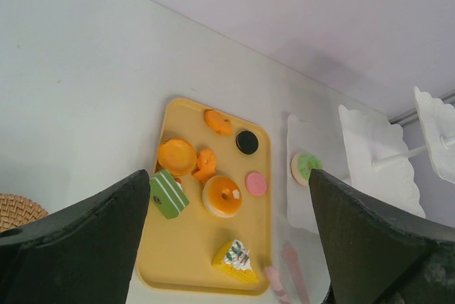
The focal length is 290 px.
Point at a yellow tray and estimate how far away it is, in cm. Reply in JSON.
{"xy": [181, 240], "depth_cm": 43.5}
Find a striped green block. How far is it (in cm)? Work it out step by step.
Pixel: (168, 196)
Opposite edges: (153, 176), (180, 212)
Apparent span = sqrt((180 - 153)**2 + (212 - 176)**2) = 45 px
Actual span ~ 6.5 cm
Depth = focal length * actual span / apparent span = 290 * 6.5 / 45 = 41.9 cm
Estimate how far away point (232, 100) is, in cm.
60.6
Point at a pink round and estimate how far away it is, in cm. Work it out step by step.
Pixel: (256, 184)
Opposite edges: (256, 172), (256, 195)
Apparent span = 195 - 172 = 23 px
Actual span ~ 4.3 cm
Depth = focal length * actual span / apparent span = 290 * 4.3 / 23 = 54.2 cm
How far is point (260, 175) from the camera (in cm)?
55.6
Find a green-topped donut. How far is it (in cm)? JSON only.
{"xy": [306, 162], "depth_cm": 59.9}
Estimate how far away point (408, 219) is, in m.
0.084
